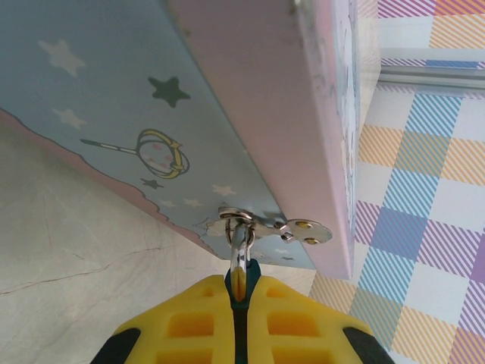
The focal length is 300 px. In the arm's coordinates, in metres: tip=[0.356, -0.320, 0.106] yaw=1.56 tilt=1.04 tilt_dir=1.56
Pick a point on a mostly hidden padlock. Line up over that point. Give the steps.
Mostly hidden padlock: at (238, 260)
Going straight down, the gripper lands at: (79, 222)
Gap right in the picture ≈ 0.000 m
Gap up in the picture ≈ 0.014 m (measured parallel to the ground, though from here the point appears below the landing spot)
Picture right, in the arm's axes = (cos(yaw), sin(yaw)) = (cos(1.56), sin(1.56)) = (0.011, 1.000)
Picture up, in the arm's axes = (-sin(yaw), cos(yaw)) = (-1.000, 0.011)
Move = gap right * picture right + gap up * picture up = 0.000 * (0.011, 1.000) + 0.014 * (-1.000, 0.011) = (-0.014, 0.000) m
Goal = tip + move = (0.356, -0.320) + (-0.014, 0.000) = (0.342, -0.320) m
Distance to move = sqrt((-0.014)^2 + 0.000^2) = 0.014 m
Lined up before the move (within 0.02 m)? 0.014 < 0.02, so yes
